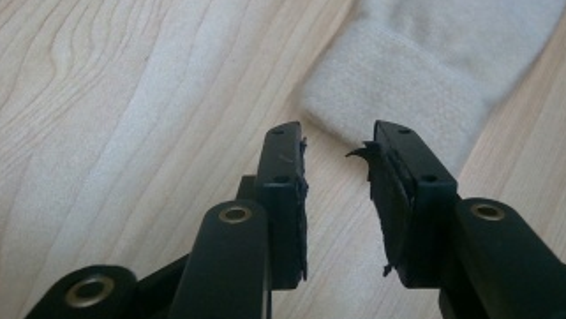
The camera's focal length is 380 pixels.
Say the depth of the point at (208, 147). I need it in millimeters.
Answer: 164 mm
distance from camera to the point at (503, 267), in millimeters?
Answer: 58 mm
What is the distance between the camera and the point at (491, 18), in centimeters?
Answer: 19.7 cm
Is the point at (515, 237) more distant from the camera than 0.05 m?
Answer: yes
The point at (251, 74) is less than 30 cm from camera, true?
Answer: yes
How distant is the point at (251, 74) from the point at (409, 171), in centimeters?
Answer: 10.9 cm
